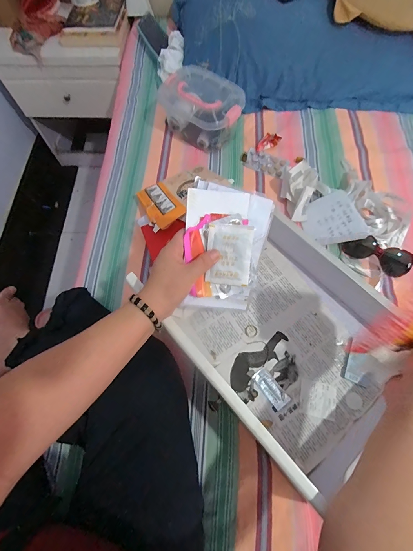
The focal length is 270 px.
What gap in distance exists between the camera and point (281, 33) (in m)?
0.721

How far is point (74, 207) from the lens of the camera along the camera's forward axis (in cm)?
121.8

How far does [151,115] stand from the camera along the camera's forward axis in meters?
0.753

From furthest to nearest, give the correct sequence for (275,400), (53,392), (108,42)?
(108,42) > (275,400) > (53,392)

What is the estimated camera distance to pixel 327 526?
0.271 m

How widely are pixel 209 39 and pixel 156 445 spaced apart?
0.944m

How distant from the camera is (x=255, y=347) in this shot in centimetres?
50.1

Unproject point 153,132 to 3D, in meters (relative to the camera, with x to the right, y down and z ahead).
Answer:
(-0.142, -0.385, 0.728)

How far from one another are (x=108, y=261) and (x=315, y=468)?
0.549 meters

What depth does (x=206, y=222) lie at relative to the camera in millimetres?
363

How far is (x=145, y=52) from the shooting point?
834 millimetres

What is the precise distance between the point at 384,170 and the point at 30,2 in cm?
123.1

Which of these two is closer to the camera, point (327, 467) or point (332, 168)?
point (327, 467)

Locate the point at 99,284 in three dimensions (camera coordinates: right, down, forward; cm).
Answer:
(-23.6, 1.9, 59.2)

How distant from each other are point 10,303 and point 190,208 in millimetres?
550

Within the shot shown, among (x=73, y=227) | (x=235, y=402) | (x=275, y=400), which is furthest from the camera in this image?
(x=73, y=227)

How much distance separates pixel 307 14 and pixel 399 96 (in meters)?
0.336

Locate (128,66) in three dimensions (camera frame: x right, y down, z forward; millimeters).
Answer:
(-242, -649, 841)

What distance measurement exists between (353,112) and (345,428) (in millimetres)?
783

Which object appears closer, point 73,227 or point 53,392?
point 53,392

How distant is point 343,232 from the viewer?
57.1cm

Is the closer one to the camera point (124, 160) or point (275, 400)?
point (275, 400)

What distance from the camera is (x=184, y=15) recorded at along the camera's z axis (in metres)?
0.806
